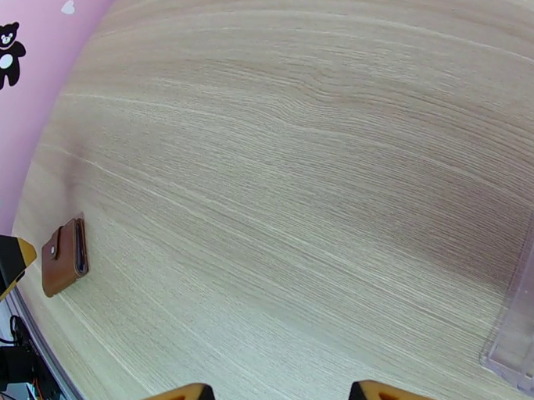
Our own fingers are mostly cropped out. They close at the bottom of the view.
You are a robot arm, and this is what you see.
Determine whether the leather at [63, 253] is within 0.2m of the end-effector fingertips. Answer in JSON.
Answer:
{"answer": false}
